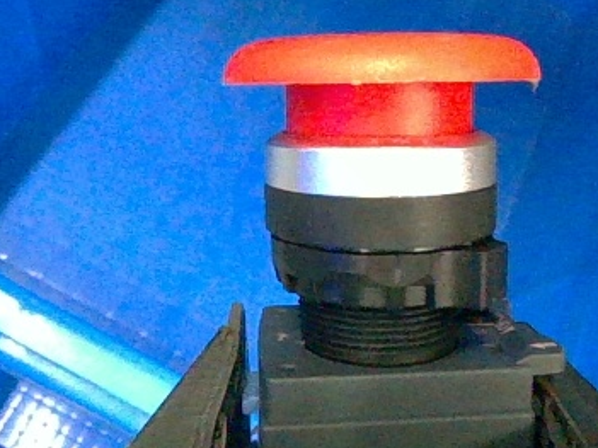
What's the distance from my viewpoint to the red button at (379,62)?
Answer:
7.1 cm
What's the straight distance from the box at (34,68) over to the red button at (379,62)?
Answer:
36.3 cm
What's the straight distance from the spot at pixel (178,16) over to the spot at pixel (215,198)?
Answer:
13.8 cm
Estimate, in the real 3D scene, the distance from the spot at pixel (256,288) to the spot at pixel (24,326).
Answer:
19.5 cm
Does the spot at pixel (178,16) appear closer to the camera than the box at (34,68) in this picture? True or false?
Answer:
false
Tell which is farther away: the spot at pixel (164,409) or the spot at pixel (152,118).
Answer:
the spot at pixel (152,118)
Which lies at the greater depth: the spot at pixel (24,326) or the spot at pixel (256,288)?
Answer:
the spot at pixel (256,288)
